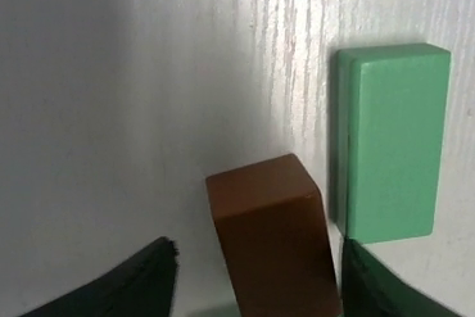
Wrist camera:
<question>If a laser pointer held at the green block at (x=393, y=89) put its dot on the brown block at (x=267, y=204), in which direction across the image was it shining, right or left?
Options: left | right</question>
<answer>left</answer>
<question>An arrow drawn on the photo from the green block at (x=393, y=89) to the brown block at (x=267, y=204) points which way horizontally, left or right?
Options: left | right</question>
<answer>left</answer>
